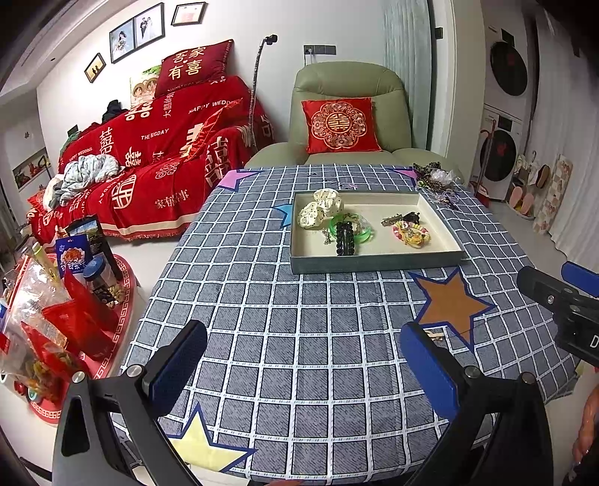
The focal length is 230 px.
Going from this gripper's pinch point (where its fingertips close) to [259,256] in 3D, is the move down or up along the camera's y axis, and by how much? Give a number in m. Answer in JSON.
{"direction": "up", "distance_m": 0.034}

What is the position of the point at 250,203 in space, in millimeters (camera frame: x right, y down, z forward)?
(-122, -124, 530)

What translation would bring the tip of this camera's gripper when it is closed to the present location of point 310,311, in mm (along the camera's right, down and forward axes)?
(11, 39, 167)

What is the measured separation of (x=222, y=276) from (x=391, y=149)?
1.294 m

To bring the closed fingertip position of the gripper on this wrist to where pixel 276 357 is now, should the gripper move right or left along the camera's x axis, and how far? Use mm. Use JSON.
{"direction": "left", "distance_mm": 29}

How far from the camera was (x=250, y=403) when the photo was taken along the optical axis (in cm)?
20.7

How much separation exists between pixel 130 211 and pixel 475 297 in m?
1.683

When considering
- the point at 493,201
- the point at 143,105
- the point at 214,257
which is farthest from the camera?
the point at 493,201

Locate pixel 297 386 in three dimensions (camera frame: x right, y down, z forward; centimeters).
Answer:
(-0.5, 14.2, 22.3)

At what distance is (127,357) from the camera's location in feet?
0.774

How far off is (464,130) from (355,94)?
0.733m

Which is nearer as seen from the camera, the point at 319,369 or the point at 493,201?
the point at 319,369

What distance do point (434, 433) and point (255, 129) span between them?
1641 millimetres

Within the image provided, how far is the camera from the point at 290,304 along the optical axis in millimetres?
308

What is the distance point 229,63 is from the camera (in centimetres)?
130.4

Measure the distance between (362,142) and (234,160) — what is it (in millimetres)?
681

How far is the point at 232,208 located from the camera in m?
0.518

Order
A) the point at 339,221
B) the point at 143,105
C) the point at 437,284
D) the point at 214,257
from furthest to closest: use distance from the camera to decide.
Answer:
the point at 143,105 → the point at 339,221 → the point at 214,257 → the point at 437,284

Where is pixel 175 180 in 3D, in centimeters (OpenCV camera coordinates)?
(-70.9, -42.5, 110.4)

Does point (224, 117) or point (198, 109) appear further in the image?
point (198, 109)

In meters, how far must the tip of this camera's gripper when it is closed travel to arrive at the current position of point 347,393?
0.148

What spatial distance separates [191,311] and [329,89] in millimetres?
1476

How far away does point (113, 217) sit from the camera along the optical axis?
46.07 inches

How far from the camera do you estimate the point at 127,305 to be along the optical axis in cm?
55.7

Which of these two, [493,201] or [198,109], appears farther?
[493,201]

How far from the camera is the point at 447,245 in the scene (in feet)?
1.209

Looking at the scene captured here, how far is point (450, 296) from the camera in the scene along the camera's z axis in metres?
0.293
